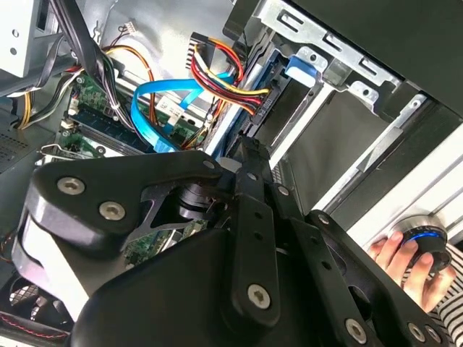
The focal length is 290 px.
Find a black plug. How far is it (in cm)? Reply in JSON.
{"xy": [255, 119], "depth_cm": 17.6}
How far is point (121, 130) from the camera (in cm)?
32.3
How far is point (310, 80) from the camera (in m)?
0.152
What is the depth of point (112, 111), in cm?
31.8
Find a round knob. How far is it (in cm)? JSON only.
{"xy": [426, 242], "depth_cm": 37.5}
